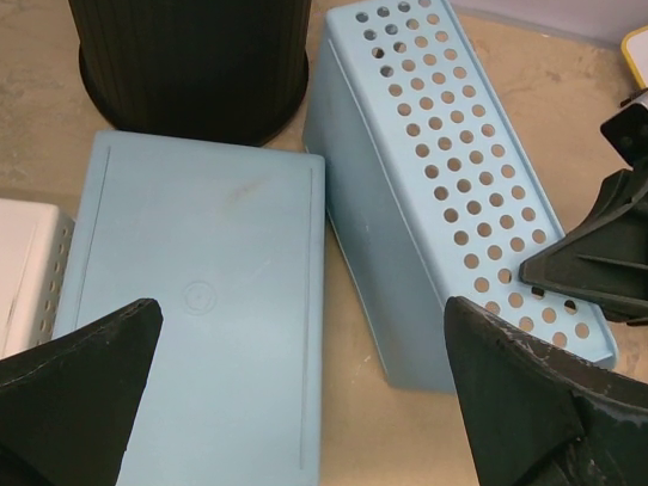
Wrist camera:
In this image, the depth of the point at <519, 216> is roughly 11.0 inches.
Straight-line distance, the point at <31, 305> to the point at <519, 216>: 13.1 inches.
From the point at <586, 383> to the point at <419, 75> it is 9.9 inches.
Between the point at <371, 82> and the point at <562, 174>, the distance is 14.7 inches.
